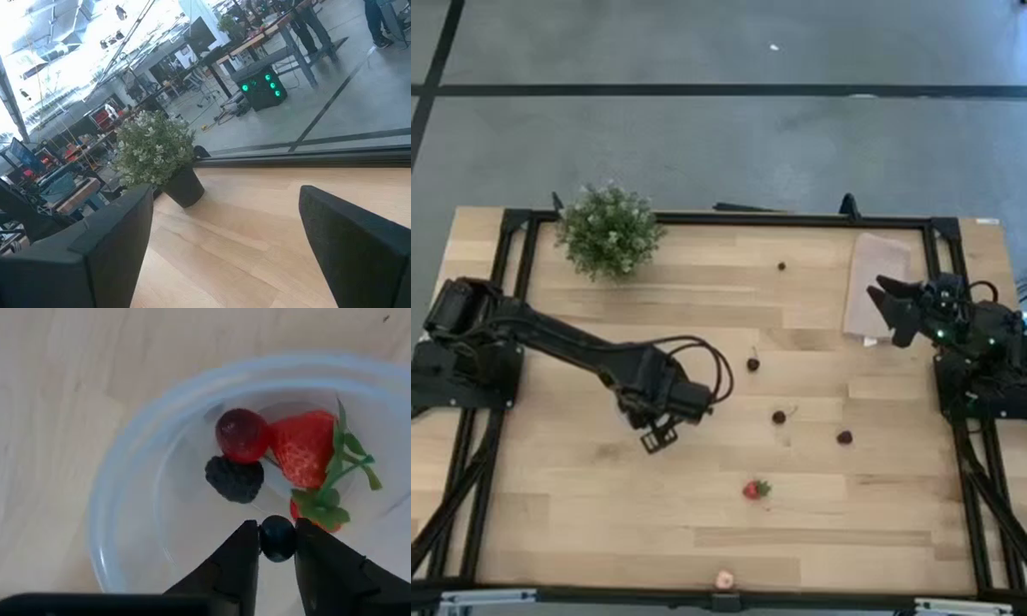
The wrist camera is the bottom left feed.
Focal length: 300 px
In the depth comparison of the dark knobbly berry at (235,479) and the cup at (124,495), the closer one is the dark knobbly berry.
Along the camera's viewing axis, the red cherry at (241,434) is 124 mm out.
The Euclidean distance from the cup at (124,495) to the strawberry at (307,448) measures 113 mm.
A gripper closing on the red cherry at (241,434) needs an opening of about 22 mm.
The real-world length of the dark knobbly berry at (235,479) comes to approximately 26 mm.
